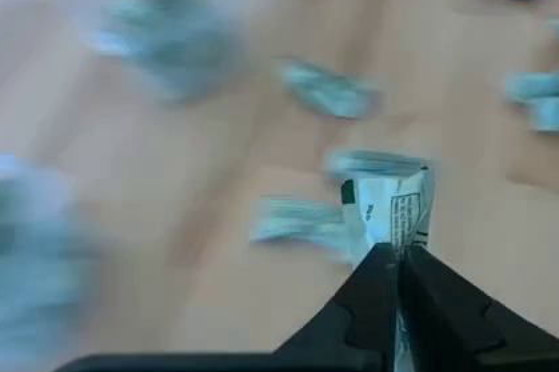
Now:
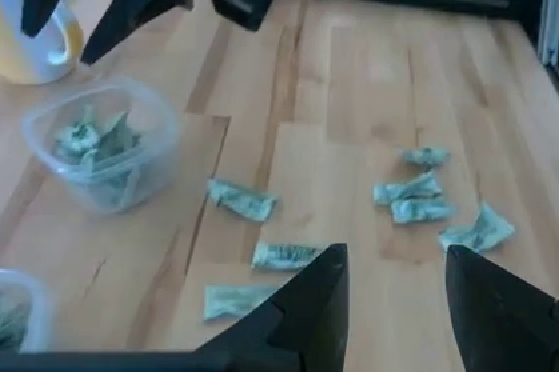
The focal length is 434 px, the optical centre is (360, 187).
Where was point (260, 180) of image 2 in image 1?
[352, 64]
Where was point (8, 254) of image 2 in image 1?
[68, 140]
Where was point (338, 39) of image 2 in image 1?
out of view
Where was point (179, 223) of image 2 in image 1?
[244, 115]
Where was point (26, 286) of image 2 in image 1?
[30, 177]
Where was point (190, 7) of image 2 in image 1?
out of view
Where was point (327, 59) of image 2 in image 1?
out of view
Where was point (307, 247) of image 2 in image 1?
[399, 157]
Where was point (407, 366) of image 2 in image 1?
hidden
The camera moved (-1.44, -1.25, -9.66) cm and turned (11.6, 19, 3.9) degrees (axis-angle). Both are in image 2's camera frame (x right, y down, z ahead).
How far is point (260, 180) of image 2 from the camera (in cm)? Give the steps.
Match in image 1: (352, 64)
Lens distortion: small
With the camera's turn undone = (352, 64) rotated by (-11.6, -19, -3.9) degrees = (198, 157)
Shift in x = 198 - 260 = -62 px
Pixels from centre = 198 - 360 = -162 px
Depth = (focal length · move right - pixels from centre · move ahead) / shift = (434 · (-1.44) - (-162) · (-9.66)) / (-62) = (-624.96 - 1564.92) / (-62) = -2189.88 / (-62) = 35.3 cm
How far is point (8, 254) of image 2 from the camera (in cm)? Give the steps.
Match in image 1: (68, 140)
Lens distortion: small
With the camera's turn undone = (68, 140) rotated by (-11.6, -19, -3.9) degrees = (-217, 262)
Shift in x = -217 - 8 = -225 px
Pixels from centre = -217 - 360 = -577 px
Depth = (focal length · move right - pixels from centre · move ahead) / shift = (434 · (-1.44) - (-577) · (-9.66)) / (-225) = (-624.96 - 5573.82) / (-225) = -6198.78 / (-225) = 27.6 cm
